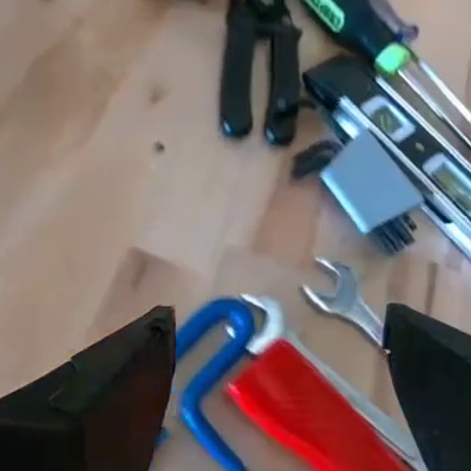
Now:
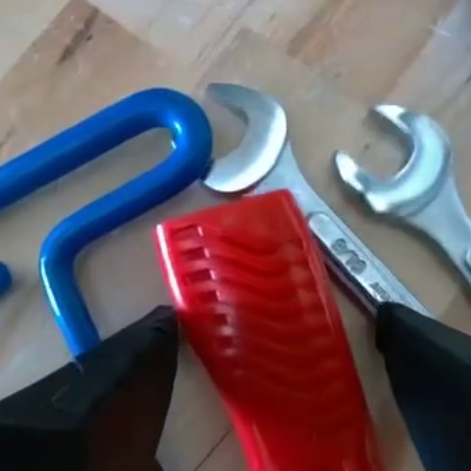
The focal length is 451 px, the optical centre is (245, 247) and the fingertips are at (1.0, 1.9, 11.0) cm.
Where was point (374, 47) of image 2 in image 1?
[293, 238]
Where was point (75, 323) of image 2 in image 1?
[209, 437]
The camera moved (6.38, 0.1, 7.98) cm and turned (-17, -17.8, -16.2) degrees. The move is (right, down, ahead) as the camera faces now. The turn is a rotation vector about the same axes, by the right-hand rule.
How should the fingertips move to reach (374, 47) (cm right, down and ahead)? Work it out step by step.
Same point in image 1: (293, 238)
Lens distortion: small
Without the rotation = (293, 238) rotated by (17, 17.8, 16.2) degrees = (472, 131)
Parallax in x = 472 - 374 = 98 px
Pixels from centre = 472 - 245 = 227 px
Depth = (focal length * move right - pixels from centre * move ahead) / parallax = (451 * 6.38 - 227 * 7.98) / 98 = (2877.38 - 1811.46) / 98 = 1065.92 / 98 = 10.9 cm
Right of the camera = (x - centre x) * depth / focal length = (374 - 245) * 10.9 / 451 = 3.1 cm
Down from the camera = (y - centre y) * depth / focal length = (47 - 247) * 10.9 / 451 = -4.8 cm
From the fingertips = (right, down, depth) - fingertips = (3.1, -4.8, 10.9) - (1.0, 1.9, 11.0) = (2.1, -6.7, -0.1) cm
Would closing now pinch that exact spot? no
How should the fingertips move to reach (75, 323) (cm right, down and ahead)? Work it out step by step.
Same point in image 1: (209, 437)
Lens distortion: small
Without the rotation = (209, 437) rotated by (17, 17.8, 16.2) degrees = (317, 298)
Parallax in x = 317 - 75 = 242 px
Pixels from centre = 317 - 245 = 72 px
Depth = (focal length * move right - pixels from centre * move ahead) / parallax = (451 * 6.38 - 72 * 7.98) / 242 = (2877.38 - 574.56) / 242 = 2302.82 / 242 = 9.5 cm
Right of the camera = (x - centre x) * depth / focal length = (75 - 245) * 9.5 / 451 = -3.6 cm
Down from the camera = (y - centre y) * depth / focal length = (323 - 247) * 9.5 / 451 = 1.6 cm
From the fingertips = (right, down, depth) - fingertips = (-3.6, 1.6, 9.5) - (1.0, 1.9, 11.0) = (-4.6, -0.3, -1.5) cm
Would closing now pinch that exact spot? maybe
